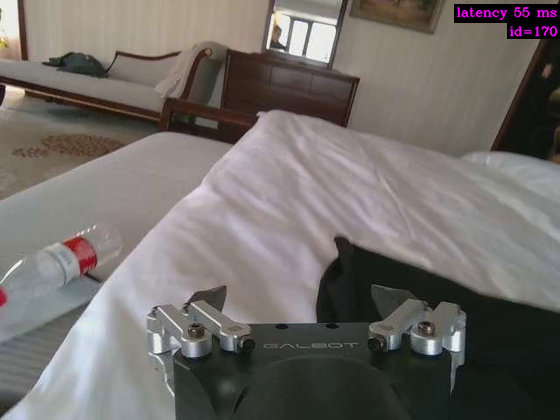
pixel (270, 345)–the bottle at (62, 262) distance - 0.49 m.
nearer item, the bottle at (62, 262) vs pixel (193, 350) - Pixel (193, 350).
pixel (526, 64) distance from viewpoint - 3.25 m.
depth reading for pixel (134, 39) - 3.37 m.
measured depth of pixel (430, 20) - 3.16 m.
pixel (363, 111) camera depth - 3.50 m.
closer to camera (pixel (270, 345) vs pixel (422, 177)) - Pixel (270, 345).
